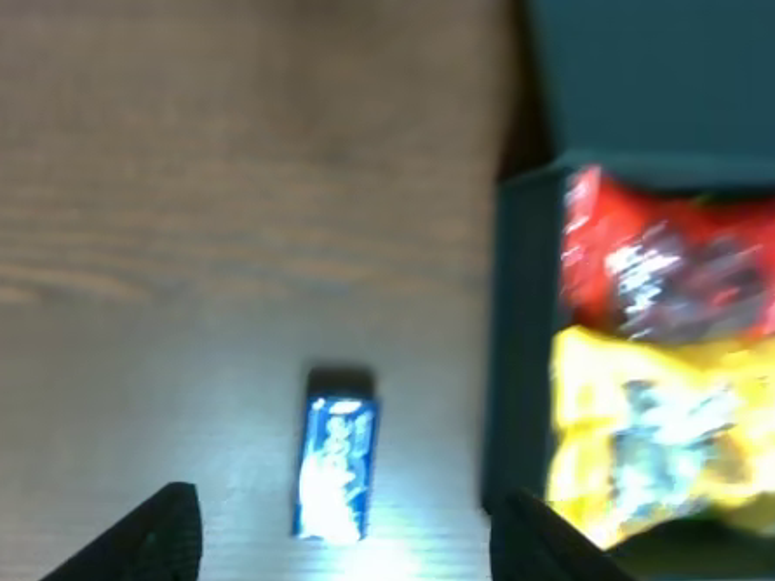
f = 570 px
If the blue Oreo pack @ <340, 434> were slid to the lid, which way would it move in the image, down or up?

Up.

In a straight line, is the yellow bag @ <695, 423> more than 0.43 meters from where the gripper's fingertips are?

No.

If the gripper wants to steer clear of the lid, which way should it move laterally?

Left.

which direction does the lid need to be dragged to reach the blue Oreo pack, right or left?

Left.

